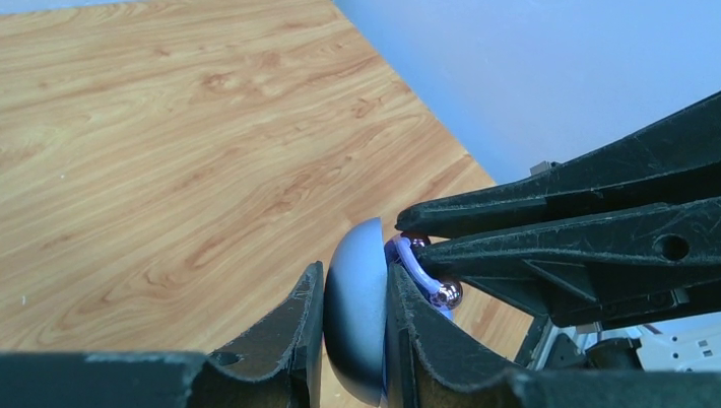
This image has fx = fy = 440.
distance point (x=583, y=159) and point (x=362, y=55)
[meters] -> approx. 0.715 meters
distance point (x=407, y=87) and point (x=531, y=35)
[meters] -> approx. 0.228 meters
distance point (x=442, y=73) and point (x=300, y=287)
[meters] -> approx. 0.782 meters
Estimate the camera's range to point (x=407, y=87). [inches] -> approx. 32.9 inches
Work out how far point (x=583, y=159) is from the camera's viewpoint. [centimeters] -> approx. 14.7 centimeters
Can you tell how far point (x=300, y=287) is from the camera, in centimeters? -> approx. 11.8 centimeters
